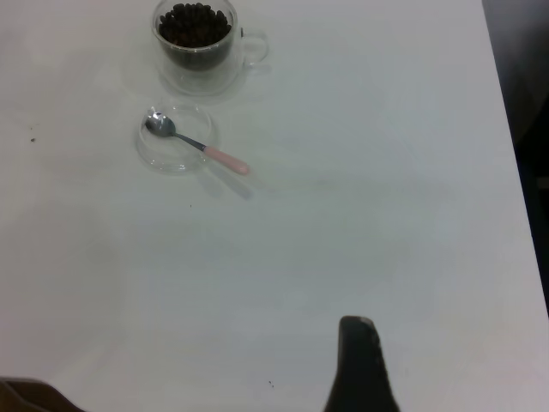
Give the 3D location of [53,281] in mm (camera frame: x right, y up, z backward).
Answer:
(-198, -65, -482)

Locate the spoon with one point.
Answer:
(202,148)

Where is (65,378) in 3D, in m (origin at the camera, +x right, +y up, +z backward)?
(-0.172, -0.140, -0.442)

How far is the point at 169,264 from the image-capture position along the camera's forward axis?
0.492 metres

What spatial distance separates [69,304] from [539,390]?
1.362 feet

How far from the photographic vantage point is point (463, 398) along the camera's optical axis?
44.2 centimetres

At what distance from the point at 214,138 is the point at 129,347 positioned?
0.763 feet

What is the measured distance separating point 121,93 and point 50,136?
0.090 meters

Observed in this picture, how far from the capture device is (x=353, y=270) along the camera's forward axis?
494 millimetres

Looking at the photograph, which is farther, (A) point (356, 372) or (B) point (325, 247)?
(B) point (325, 247)

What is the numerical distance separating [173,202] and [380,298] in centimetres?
22.2

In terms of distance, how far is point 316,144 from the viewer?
0.562 metres

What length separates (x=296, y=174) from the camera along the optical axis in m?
0.544

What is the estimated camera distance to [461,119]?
0.583 m

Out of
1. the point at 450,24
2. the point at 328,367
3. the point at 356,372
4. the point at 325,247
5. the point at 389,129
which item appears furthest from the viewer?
the point at 450,24

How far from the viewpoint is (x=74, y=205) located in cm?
52.0

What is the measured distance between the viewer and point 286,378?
446 mm
